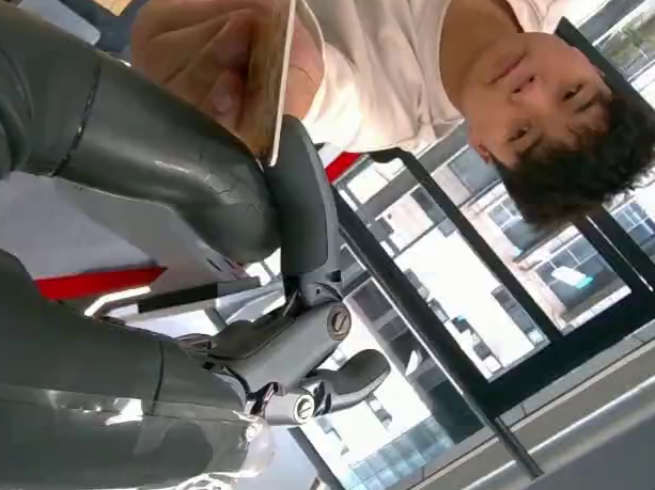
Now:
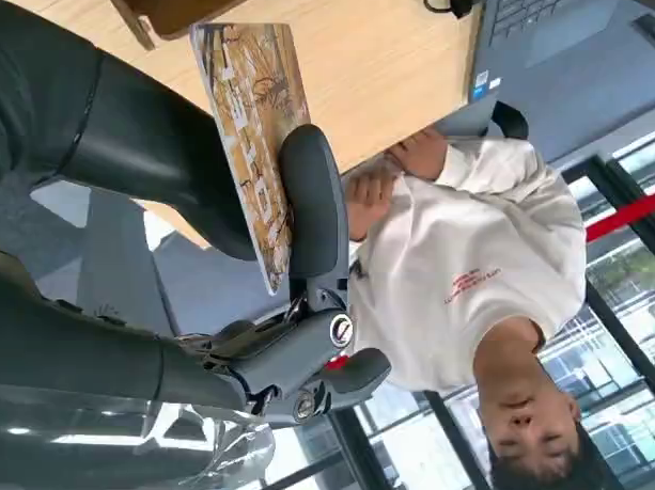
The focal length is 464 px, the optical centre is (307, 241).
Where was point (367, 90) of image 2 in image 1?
out of view
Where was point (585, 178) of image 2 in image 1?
out of view
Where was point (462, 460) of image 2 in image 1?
[484, 268]
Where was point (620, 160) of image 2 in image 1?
out of view
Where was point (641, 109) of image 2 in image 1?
out of view
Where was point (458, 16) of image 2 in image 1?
out of view
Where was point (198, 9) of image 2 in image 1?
out of view
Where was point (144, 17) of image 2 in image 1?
out of view
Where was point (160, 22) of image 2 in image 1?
out of view
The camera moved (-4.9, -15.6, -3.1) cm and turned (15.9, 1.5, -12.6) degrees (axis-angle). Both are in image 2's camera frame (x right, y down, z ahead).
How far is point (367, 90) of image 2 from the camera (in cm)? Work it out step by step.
In image 1: out of view, so can't triangulate
Depth by eye ≈ 52.0 cm
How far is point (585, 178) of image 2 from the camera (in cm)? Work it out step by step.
In image 1: out of view, so can't triangulate
Depth by eye ≈ 344.2 cm
